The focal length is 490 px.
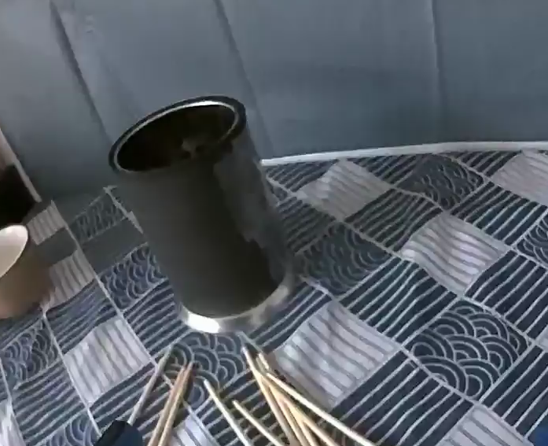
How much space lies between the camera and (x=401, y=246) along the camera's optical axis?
43.9 centimetres

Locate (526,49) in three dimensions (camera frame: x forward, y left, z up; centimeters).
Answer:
(43.2, -25.3, 18.9)

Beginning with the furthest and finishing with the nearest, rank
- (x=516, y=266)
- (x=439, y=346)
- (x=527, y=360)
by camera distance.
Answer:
(x=516, y=266)
(x=439, y=346)
(x=527, y=360)

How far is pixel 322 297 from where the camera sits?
16.15 inches

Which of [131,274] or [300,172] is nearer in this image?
[131,274]

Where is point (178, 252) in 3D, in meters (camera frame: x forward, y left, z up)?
(0.368, 0.073, -0.021)

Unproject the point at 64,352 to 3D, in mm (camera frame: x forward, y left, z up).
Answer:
(444, 214, -122)

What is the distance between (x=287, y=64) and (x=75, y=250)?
0.336 meters

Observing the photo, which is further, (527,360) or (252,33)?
(252,33)

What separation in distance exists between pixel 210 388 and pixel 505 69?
424mm

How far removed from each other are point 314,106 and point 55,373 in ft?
1.289

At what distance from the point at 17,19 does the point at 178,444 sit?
526mm

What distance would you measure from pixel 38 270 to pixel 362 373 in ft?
1.249

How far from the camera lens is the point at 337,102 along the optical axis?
527 millimetres

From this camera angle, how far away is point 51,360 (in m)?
0.441

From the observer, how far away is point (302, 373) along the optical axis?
1.182 feet

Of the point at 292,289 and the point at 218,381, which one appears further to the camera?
the point at 292,289

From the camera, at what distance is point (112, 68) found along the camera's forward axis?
54.4cm

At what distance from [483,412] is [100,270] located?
0.422m

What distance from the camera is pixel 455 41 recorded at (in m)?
0.446

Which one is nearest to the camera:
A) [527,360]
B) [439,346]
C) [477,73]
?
[527,360]

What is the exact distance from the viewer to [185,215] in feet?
1.124

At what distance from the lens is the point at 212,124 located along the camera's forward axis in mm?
399
